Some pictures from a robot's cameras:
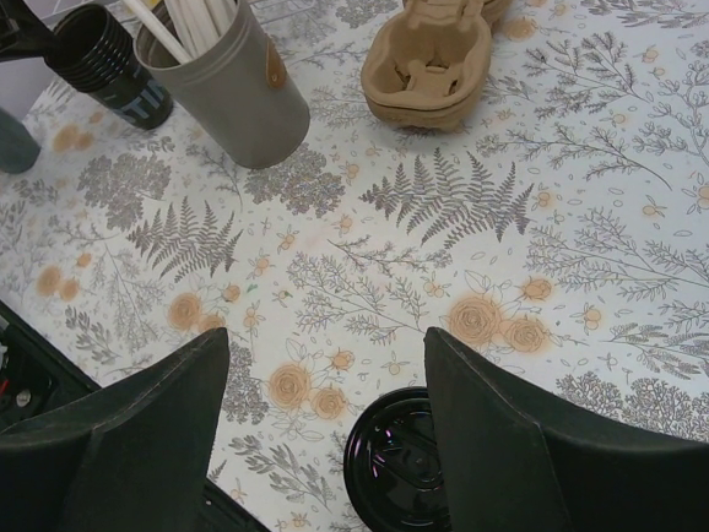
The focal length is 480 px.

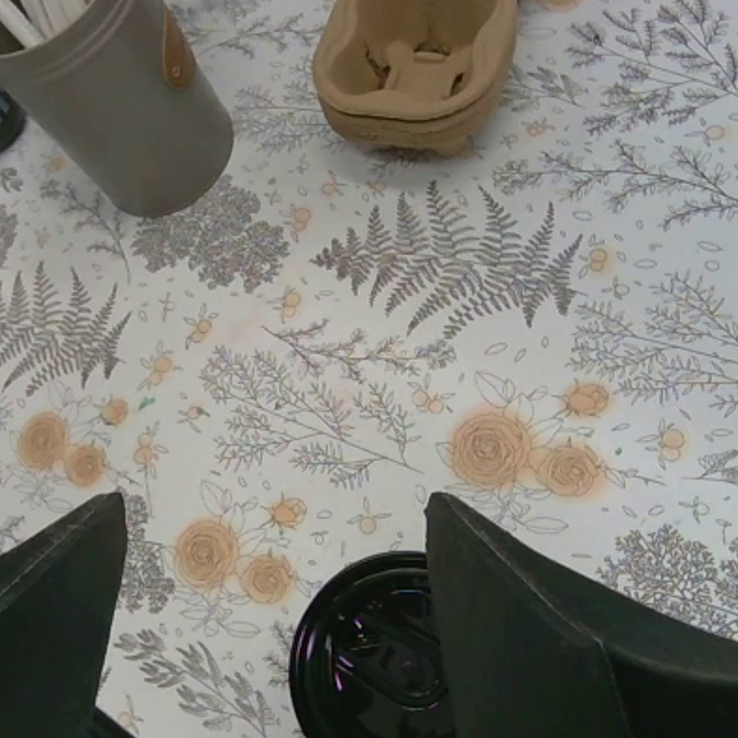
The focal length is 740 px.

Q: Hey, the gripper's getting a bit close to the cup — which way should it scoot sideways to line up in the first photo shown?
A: left
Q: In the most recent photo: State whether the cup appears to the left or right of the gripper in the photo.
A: left
